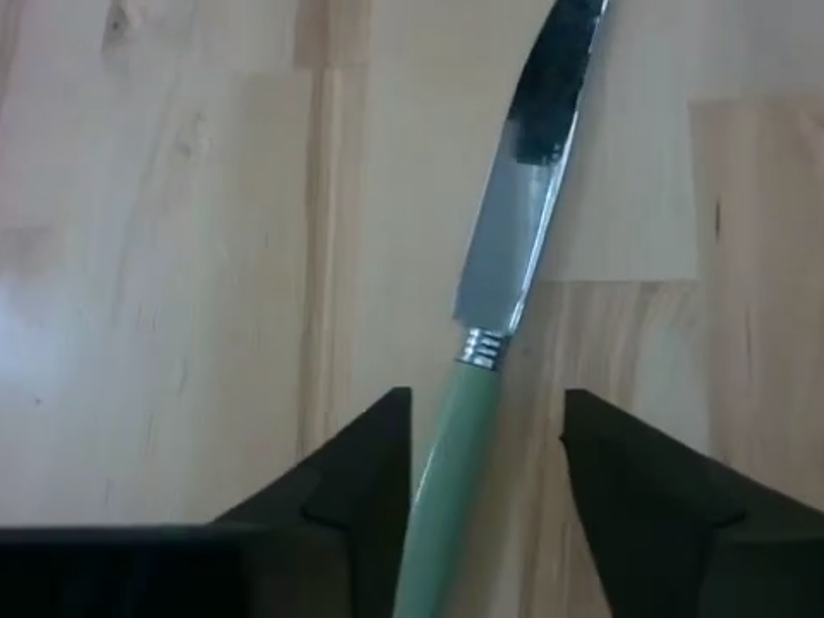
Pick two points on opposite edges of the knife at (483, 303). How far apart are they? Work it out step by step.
Real size ≈ 1.6 cm
Edges: (457, 296), (520, 314)
Apparent size = √((520 − 457)² + (314 − 296)²) = 66 px
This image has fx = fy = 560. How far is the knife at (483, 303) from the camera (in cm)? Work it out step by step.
Depth = focal length × real size ÷ apparent size = 560 × 1.6 ÷ 66 = 13.6 cm
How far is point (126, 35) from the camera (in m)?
0.174
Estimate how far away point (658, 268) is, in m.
0.138
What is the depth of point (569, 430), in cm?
10.1
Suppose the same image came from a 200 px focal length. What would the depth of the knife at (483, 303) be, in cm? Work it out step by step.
Depth = focal length × real size ÷ apparent size = 200 × 1.6 ÷ 66 = 4.8 cm
